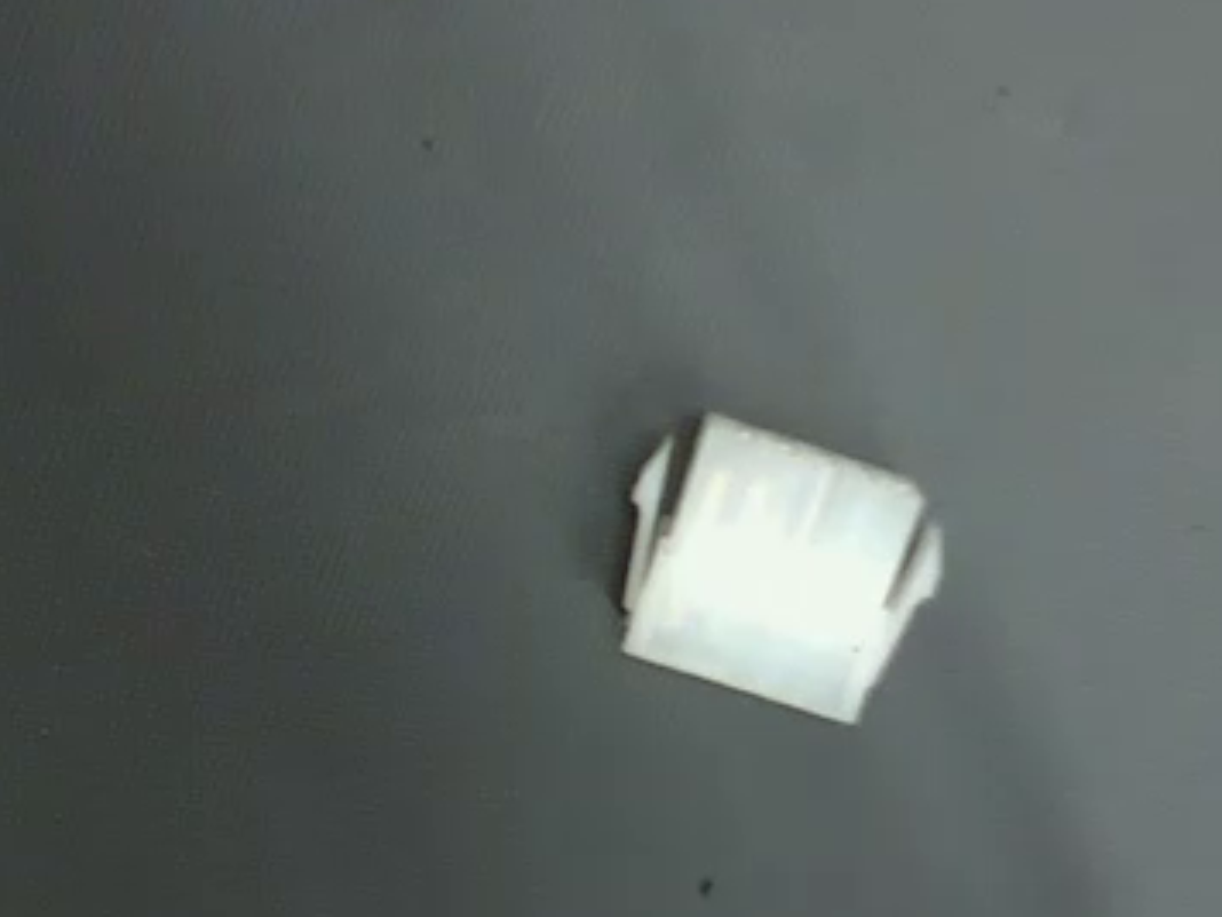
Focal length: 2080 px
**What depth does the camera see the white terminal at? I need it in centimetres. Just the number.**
20.3

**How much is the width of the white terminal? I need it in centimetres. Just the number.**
3.0

